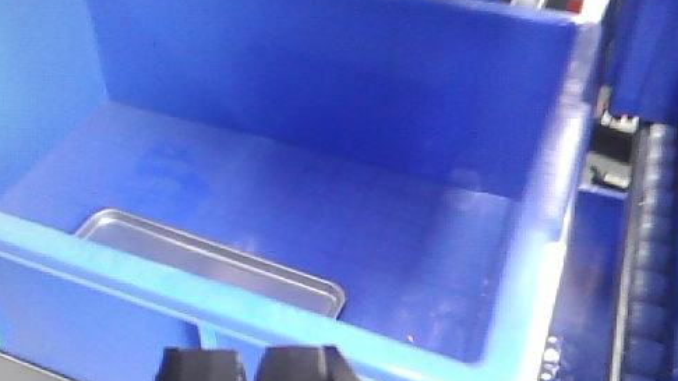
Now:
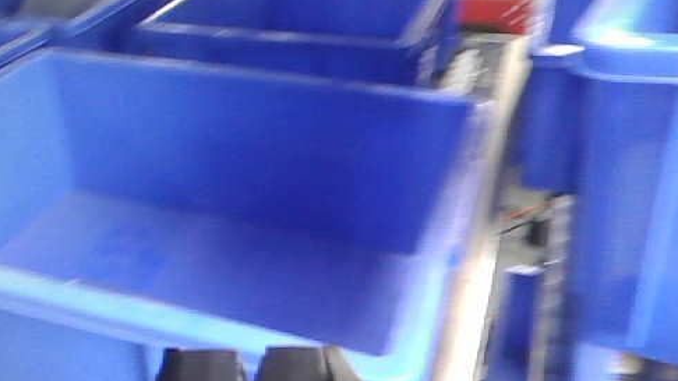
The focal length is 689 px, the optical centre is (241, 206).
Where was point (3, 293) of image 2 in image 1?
[37, 256]
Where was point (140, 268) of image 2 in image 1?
[181, 196]
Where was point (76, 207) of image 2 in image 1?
[110, 121]
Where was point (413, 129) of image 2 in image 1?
[502, 51]
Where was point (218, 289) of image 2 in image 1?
[267, 224]
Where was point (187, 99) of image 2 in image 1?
[236, 6]
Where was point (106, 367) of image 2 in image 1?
[153, 337]
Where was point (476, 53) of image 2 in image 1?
out of view
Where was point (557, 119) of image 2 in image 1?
[659, 35]
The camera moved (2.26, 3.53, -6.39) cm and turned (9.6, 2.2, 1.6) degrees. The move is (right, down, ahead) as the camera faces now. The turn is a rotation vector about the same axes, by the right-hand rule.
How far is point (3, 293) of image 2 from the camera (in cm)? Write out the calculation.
Match in image 1: (37, 256)
Lens distortion: small
With the camera's turn undone = (37, 256) rotated by (-9.6, -2.2, -1.6) degrees = (5, 382)
Disparity in y = 382 - 293 = 89 px
Pixels from centre = 382 - 206 = 176 px
Depth = (focal length × move down - pixels from centre × move ahead) / disparity = (689 × 3.53 - 176 × (-6.39)) / 89 = (2432.17 - (-1124.64)) / 89 = 3556.81 / 89 = 40.0 cm
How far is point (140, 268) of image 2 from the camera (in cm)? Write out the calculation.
Match in image 1: (181, 196)
Lens distortion: small
With the camera's turn undone = (181, 196) rotated by (-9.6, -2.2, -1.6) degrees = (155, 315)
Disparity in y = 315 - 268 = 47 px
Pixels from centre = 315 - 206 = 109 px
Depth = (focal length × move down - pixels from centre × move ahead) / disparity = (689 × 3.53 - 109 × (-6.39)) / 47 = (2432.17 - (-696.51)) / 47 = 3128.68 / 47 = 66.6 cm
